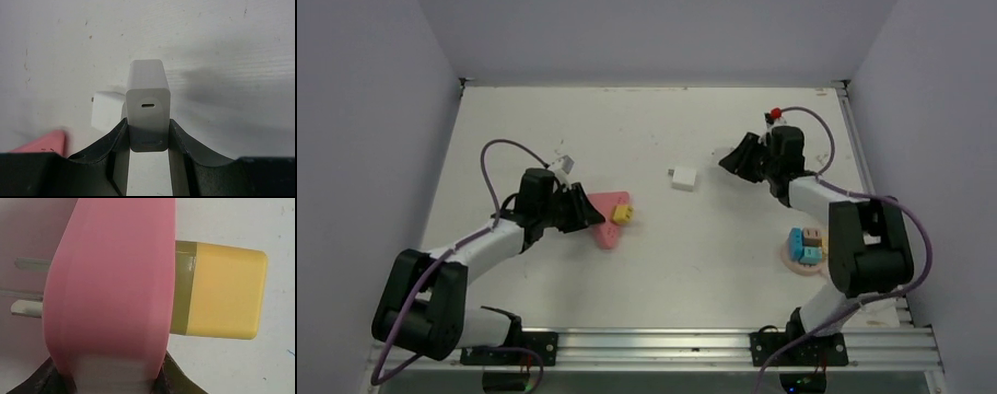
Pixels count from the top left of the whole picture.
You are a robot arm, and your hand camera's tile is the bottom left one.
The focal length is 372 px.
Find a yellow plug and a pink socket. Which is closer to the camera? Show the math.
Yellow plug: pixel (223, 292), depth ≈ 15.9 cm
Pink socket: pixel (113, 250), depth ≈ 9.3 cm
Depths: 9.3 < 15.9
Closer: pink socket
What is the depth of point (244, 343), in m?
0.29
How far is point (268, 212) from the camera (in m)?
0.28
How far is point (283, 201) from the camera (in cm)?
29.3
